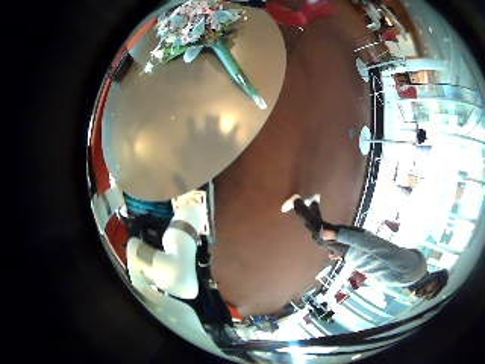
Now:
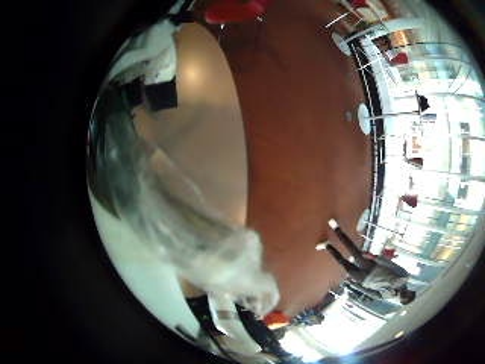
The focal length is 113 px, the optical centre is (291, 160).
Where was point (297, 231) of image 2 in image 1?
[278, 219]
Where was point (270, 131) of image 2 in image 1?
[282, 119]
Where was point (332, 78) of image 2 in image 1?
[345, 96]
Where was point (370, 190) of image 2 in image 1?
[356, 208]
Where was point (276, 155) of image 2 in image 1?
[281, 140]
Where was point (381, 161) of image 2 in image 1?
[371, 182]
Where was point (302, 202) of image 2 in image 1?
[290, 192]
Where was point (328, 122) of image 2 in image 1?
[331, 130]
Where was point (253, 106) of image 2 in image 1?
hidden
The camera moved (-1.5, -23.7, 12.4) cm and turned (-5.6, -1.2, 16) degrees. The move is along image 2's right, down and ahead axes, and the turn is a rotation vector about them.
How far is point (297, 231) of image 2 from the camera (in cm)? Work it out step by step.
Match in image 1: (278, 219)
Lens distortion: too large to triangulate
Depth by eye ≈ 120.9 cm
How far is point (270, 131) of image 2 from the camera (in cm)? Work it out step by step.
Match in image 1: (282, 119)
Lens distortion: small
Without the rotation = (282, 119) rotated by (5.6, 1.2, -16) degrees = (271, 110)
Parallax in y = 110 - 131 = -21 px
Pixels from centre = 110 - 160 = -50 px
Depth = (focal length * move down - pixels from centre * move ahead) / parallax = (113 * (-23.7) - (-50) * 12.4) / (-21) = (-2678.1 - (-620)) / (-21) = -2058.1 / (-21) = 98.0 cm
